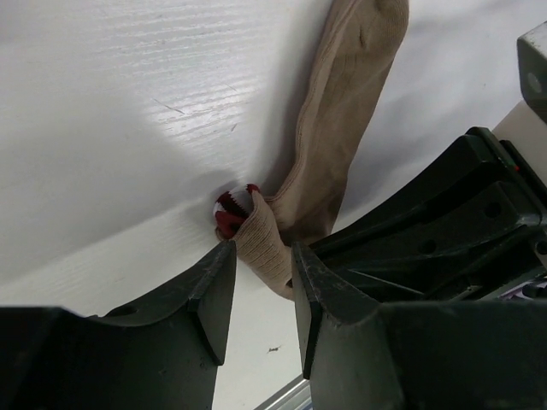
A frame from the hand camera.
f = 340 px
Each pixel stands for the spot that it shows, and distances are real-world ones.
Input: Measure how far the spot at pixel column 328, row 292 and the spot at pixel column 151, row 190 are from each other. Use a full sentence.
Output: Between the spot at pixel column 328, row 292 and the spot at pixel column 151, row 190, the distance is 10.4 cm.
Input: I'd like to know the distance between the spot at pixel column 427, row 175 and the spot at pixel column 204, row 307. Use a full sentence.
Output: Measured point to point, the spot at pixel column 427, row 175 and the spot at pixel column 204, row 307 are 14.3 cm apart.
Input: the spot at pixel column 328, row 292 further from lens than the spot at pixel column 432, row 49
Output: no
